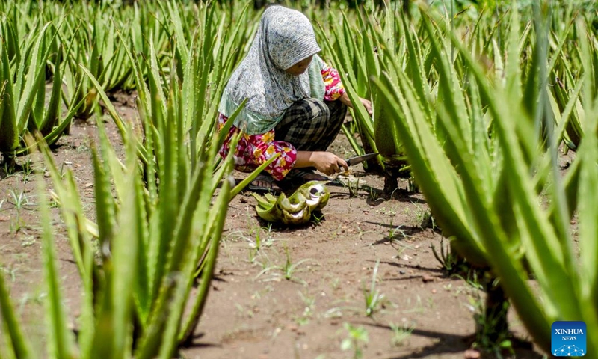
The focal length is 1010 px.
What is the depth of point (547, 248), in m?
2.834
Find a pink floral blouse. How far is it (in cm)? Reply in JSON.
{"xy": [266, 140], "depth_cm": 467.4}
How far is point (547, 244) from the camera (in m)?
2.835
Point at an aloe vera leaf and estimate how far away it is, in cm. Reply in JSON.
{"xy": [209, 260], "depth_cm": 311.3}
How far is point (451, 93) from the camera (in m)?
3.343
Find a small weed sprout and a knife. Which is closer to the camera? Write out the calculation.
Small weed sprout: pixel (374, 295), depth: about 342.9 cm
Knife: pixel (359, 158), depth: about 463.0 cm
Depths: 342.9 < 463.0
Closer to the camera: small weed sprout
